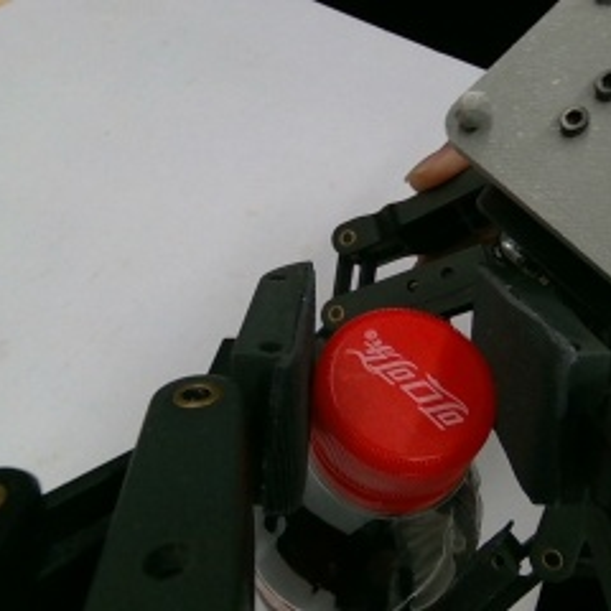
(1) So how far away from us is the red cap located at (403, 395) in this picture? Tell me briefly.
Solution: Roughly 9.0 cm.
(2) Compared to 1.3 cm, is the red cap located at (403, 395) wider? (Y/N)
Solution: Y
